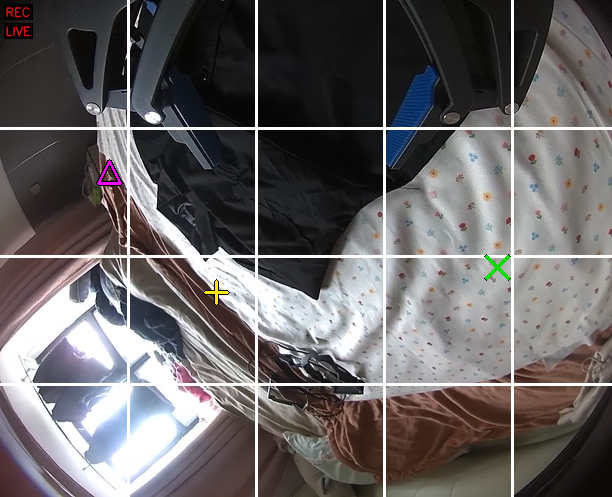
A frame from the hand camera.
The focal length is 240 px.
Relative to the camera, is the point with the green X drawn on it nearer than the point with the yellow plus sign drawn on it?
Yes
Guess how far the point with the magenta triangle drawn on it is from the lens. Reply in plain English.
Approximately 639mm.
